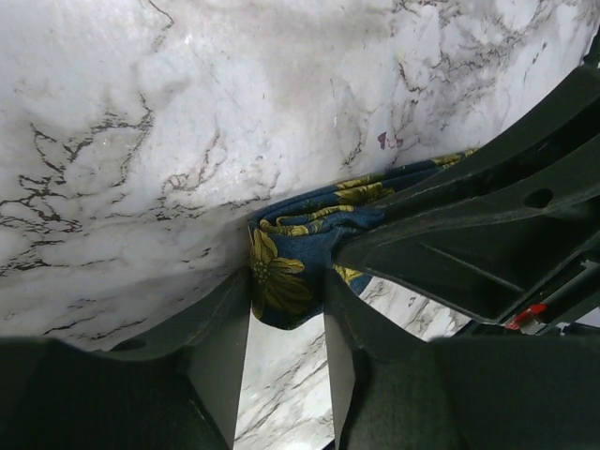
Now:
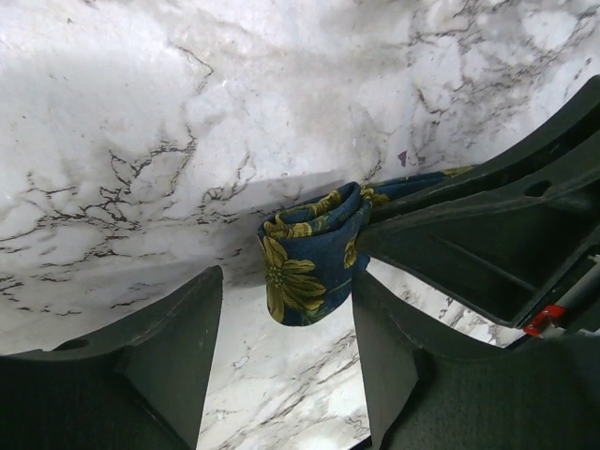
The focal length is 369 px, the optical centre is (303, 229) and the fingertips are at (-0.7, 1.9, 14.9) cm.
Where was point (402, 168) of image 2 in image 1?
[381, 151]
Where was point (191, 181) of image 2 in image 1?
[148, 166]
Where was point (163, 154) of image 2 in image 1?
[109, 130]
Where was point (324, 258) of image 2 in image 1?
[314, 260]
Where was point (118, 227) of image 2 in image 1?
[49, 229]
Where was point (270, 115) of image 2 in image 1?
[244, 85]
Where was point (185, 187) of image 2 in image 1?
[139, 174]
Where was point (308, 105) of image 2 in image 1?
[287, 75]
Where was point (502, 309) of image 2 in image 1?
[487, 309]
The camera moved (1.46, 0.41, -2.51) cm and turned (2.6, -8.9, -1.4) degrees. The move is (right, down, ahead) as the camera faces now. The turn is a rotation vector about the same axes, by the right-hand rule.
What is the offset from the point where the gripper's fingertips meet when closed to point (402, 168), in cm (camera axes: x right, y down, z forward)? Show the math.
Match in image 1: (381, 151)
Lens distortion: small
Without the rotation = (381, 151) rotated by (-2.6, 8.9, 1.4) degrees = (444, 168)
Disparity in x = 444 - 402 = 42 px
Pixels from centre = 444 - 303 = 141 px
Depth = (focal length * move right - pixels from centre * move ahead) / disparity = (369 * 1.46 - 141 * (-2.51)) / 42 = (538.74 - (-353.91)) / 42 = 892.65 / 42 = 21.3 cm
Right of the camera = (x - centre x) * depth / focal length = (402 - 303) * 21.3 / 369 = 5.7 cm
Down from the camera = (y - centre y) * depth / focal length = (168 - 229) * 21.3 / 369 = -3.5 cm
From the fingertips = (right, down, depth) - fingertips = (5.7, -3.5, 21.3) - (-0.7, 1.9, 14.9) = (6.4, -5.4, 6.4) cm
Between the fingers? no
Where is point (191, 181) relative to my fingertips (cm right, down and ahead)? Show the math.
Match in image 1: (148, 166)
Lens distortion: small
Without the rotation = (148, 166) rotated by (-2.6, 8.9, 1.4) degrees = (214, 183)
Disparity in x = 214 - 191 = 23 px
Pixels from centre = 214 - 303 = -89 px
Depth = (focal length * move right - pixels from centre * move ahead) / disparity = (369 * 1.46 - (-89) * (-2.51)) / 23 = (538.74 - 223.39) / 23 = 315.35 / 23 = 13.7 cm
Right of the camera = (x - centre x) * depth / focal length = (191 - 303) * 13.7 / 369 = -4.2 cm
Down from the camera = (y - centre y) * depth / focal length = (181 - 229) * 13.7 / 369 = -1.8 cm
From the fingertips = (right, down, depth) - fingertips = (-4.2, -1.8, 13.7) - (-0.7, 1.9, 14.9) = (-3.5, -3.7, -1.2) cm
Between the fingers? no
